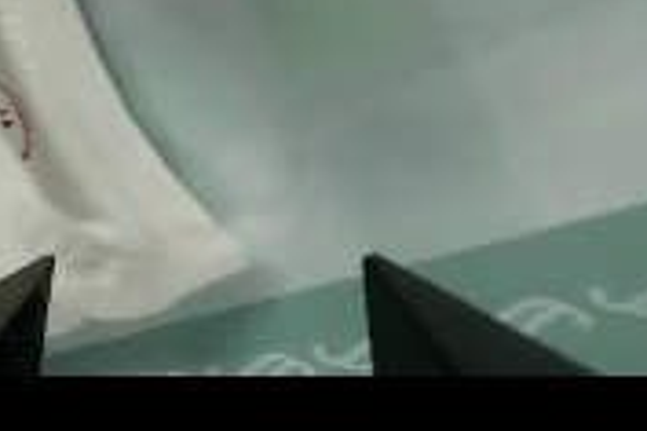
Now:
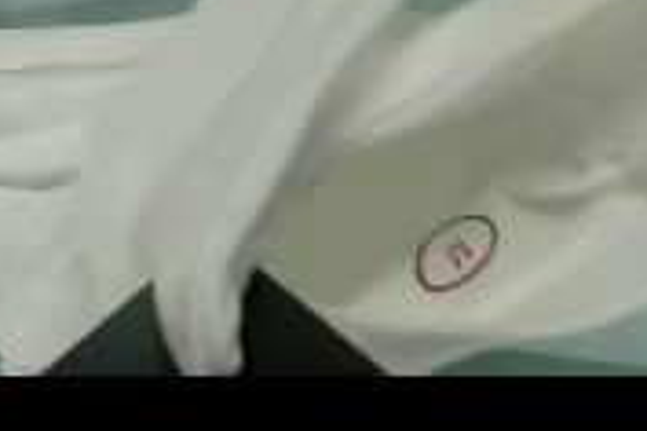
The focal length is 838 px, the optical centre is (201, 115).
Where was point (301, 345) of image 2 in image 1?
on the gripper
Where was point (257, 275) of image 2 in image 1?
on the gripper
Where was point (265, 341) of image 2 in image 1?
on the gripper
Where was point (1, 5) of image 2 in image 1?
out of view
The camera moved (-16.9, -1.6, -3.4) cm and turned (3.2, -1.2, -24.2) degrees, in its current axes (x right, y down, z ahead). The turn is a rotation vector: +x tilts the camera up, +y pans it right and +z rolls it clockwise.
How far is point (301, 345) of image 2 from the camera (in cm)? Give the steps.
Same point in image 1: it moves with the camera, so can't triangulate
Depth ≈ 14.2 cm
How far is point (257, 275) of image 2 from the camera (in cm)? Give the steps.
Same point in image 1: it moves with the camera, so can't triangulate
Depth ≈ 18.1 cm
